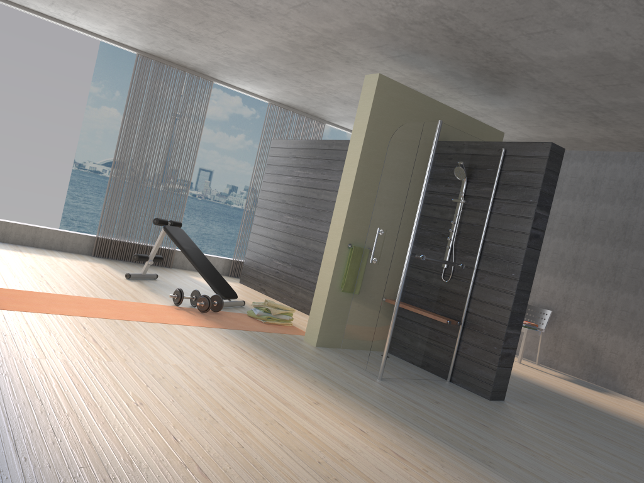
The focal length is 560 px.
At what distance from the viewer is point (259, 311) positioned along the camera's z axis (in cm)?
556

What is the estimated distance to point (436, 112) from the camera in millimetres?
5441

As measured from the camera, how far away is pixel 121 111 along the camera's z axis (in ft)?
118

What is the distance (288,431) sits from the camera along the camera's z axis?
2.86 m

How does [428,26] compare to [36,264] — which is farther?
[36,264]

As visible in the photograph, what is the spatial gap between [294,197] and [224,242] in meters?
30.2

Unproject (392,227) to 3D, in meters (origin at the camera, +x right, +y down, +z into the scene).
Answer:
(0.57, -0.11, 4.53)

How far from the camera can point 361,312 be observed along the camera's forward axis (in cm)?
465

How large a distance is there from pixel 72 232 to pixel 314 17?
14.7 ft

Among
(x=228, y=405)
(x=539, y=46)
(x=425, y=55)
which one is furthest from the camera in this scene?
(x=425, y=55)

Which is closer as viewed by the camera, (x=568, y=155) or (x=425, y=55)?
(x=425, y=55)

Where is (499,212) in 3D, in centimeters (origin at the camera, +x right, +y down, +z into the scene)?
(151, -24, 476)

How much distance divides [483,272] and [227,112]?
111 ft

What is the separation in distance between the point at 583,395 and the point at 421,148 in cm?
321

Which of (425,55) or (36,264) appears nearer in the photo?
(425,55)

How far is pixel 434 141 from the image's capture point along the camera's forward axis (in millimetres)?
4319

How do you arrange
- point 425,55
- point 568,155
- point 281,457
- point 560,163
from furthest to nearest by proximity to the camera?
point 568,155
point 425,55
point 560,163
point 281,457

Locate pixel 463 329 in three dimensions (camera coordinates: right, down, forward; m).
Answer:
(1.23, 0.77, 4.84)

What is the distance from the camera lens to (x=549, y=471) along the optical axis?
3183 mm

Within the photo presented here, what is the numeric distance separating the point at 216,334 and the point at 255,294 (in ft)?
8.99

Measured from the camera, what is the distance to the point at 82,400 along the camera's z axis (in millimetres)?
2657

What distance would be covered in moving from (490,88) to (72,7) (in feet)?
14.8

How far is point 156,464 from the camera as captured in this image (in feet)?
7.24
